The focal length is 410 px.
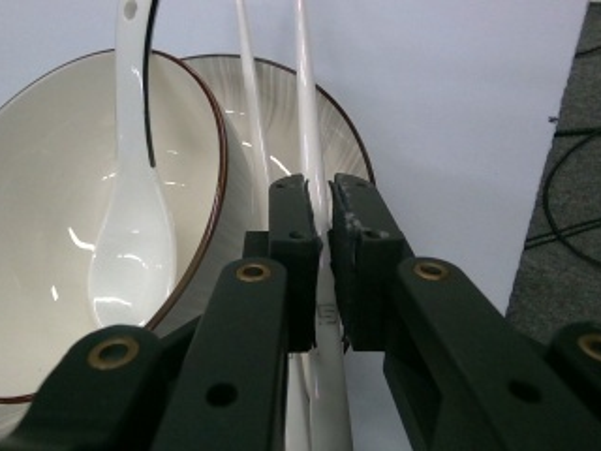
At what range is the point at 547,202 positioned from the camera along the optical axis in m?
0.82

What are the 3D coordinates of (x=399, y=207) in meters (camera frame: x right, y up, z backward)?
(0.041, 0.007, -0.171)

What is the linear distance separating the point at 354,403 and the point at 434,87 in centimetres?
14.1

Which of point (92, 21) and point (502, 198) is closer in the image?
point (502, 198)

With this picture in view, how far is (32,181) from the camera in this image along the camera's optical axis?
15.8 centimetres

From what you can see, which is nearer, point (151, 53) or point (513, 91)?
point (151, 53)

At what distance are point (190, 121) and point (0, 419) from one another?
13.2 cm

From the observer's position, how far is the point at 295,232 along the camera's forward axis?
8.5cm

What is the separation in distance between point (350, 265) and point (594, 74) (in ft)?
3.57

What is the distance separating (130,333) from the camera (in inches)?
2.46

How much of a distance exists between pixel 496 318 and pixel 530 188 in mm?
115

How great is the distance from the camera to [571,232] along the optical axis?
789mm

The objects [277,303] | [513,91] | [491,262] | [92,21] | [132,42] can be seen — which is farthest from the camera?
[92,21]

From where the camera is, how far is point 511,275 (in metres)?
0.15

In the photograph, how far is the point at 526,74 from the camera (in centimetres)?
17.8

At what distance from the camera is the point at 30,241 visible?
15.8 centimetres

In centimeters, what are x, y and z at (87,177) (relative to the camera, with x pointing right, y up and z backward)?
(-8.8, 2.0, -16.8)

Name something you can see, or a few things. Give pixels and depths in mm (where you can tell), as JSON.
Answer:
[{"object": "spoon", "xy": [128, 226], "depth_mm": 153}, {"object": "chopsticks", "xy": [303, 113]}, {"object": "bowl", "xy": [12, 254], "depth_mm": 153}]
